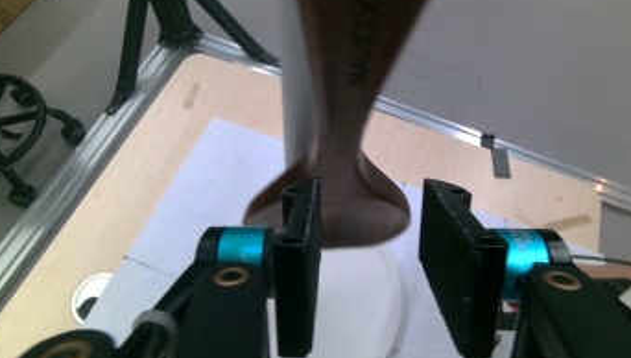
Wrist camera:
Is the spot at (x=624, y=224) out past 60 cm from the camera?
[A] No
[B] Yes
[B] Yes
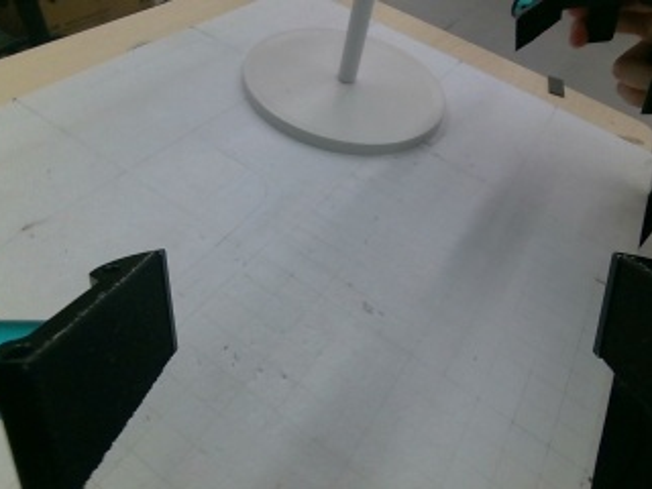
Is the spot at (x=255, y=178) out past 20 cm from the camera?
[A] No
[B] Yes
[B] Yes
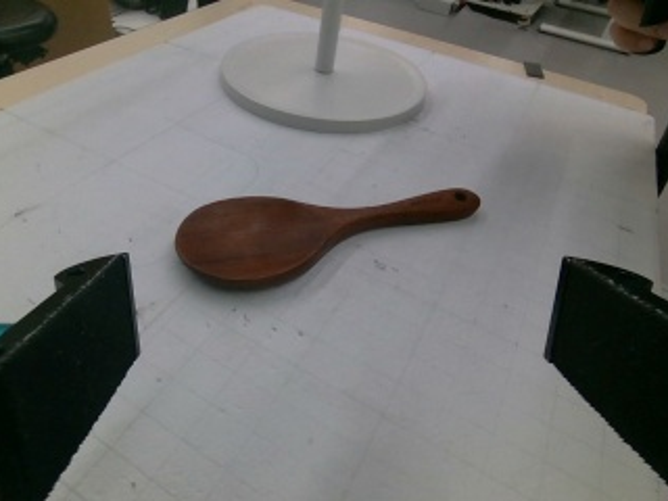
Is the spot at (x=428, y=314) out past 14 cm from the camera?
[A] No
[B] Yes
[B] Yes
